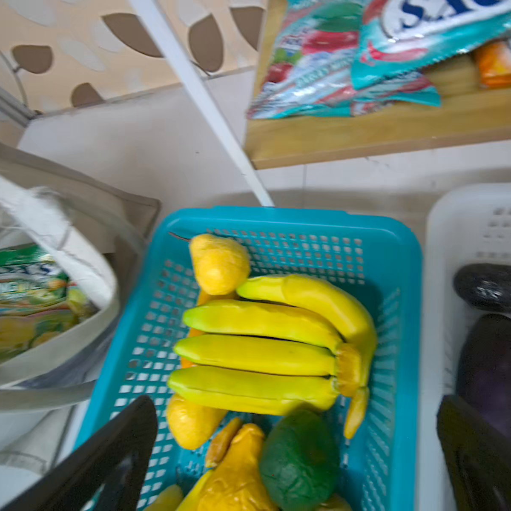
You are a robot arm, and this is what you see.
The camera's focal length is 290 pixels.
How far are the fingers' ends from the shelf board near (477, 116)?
The gap is 196 mm.

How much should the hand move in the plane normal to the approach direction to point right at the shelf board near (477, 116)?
Shift 117 mm to the right and 76 mm up.

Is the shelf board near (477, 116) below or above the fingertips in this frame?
The shelf board near (477, 116) appears above the fingertips in the frame.

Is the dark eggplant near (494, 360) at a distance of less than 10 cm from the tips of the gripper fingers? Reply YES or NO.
NO

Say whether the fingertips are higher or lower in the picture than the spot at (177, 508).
The fingertips are higher in the picture.

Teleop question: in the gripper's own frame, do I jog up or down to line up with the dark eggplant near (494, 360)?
Shift down.

